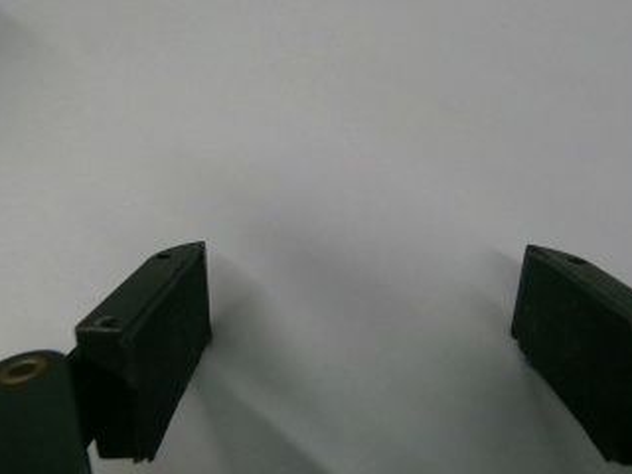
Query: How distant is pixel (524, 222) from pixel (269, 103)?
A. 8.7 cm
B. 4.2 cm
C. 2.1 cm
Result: A.
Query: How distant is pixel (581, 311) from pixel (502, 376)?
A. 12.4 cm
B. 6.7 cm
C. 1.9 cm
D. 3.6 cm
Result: D.
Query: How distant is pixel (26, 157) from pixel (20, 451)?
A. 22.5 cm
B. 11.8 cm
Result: B.
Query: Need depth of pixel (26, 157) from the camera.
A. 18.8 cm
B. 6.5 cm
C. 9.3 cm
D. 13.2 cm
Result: D.
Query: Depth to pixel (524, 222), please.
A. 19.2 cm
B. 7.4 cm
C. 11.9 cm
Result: C.
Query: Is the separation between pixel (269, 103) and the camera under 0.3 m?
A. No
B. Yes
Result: B.
